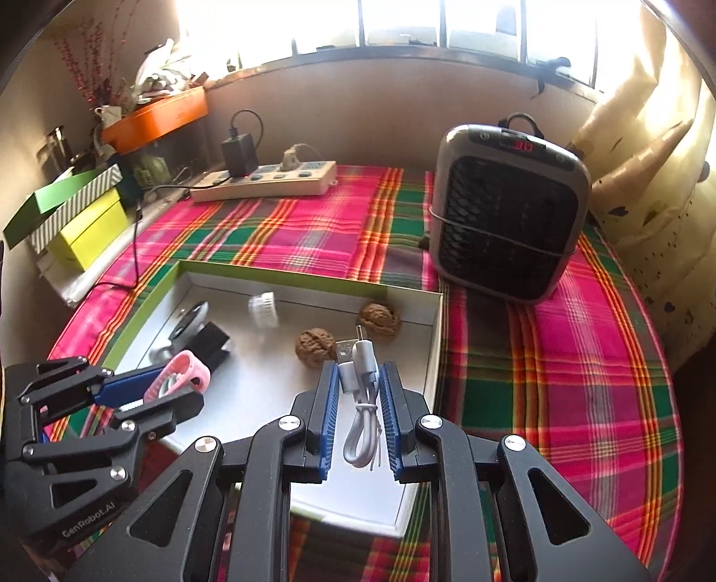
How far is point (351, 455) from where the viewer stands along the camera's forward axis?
100 millimetres

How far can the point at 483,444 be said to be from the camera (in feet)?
0.23

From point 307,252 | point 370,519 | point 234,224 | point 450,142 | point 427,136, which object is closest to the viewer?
point 370,519

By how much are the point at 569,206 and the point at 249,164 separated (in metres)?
0.42

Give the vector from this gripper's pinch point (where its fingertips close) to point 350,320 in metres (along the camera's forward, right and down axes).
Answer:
(0.076, -0.005, -0.021)

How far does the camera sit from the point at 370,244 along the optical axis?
0.27m

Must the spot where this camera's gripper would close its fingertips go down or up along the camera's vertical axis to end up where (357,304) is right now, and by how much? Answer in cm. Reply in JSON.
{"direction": "up", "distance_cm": 3.4}

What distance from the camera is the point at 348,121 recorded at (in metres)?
0.43

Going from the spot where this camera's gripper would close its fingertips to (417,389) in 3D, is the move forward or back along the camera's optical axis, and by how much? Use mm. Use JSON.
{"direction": "forward", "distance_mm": 37}

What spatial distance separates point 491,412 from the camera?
0.15 meters

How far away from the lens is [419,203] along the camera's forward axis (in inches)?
13.00

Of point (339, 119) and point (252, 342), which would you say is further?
point (339, 119)

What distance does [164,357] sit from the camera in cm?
17.4

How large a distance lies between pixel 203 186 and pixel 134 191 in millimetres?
265

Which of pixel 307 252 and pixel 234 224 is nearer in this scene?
pixel 307 252

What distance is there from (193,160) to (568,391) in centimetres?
73.8

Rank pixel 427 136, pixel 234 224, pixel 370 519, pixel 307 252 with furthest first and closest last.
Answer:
1. pixel 427 136
2. pixel 234 224
3. pixel 307 252
4. pixel 370 519

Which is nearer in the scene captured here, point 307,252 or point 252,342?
point 252,342

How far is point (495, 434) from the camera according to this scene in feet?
0.46

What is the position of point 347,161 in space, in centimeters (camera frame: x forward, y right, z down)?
(48.0, -1.6, -26.5)

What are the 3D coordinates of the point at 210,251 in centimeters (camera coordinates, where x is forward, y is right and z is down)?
(28.8, -17.1, -5.7)

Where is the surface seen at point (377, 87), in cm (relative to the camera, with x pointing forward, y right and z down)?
(36.7, 3.7, -36.2)

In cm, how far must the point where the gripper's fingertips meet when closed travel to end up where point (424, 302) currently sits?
7.7

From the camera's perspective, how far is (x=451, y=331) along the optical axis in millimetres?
196

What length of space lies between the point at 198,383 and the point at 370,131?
47.2cm

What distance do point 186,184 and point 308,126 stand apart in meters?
0.30

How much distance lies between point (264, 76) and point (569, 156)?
0.55 m
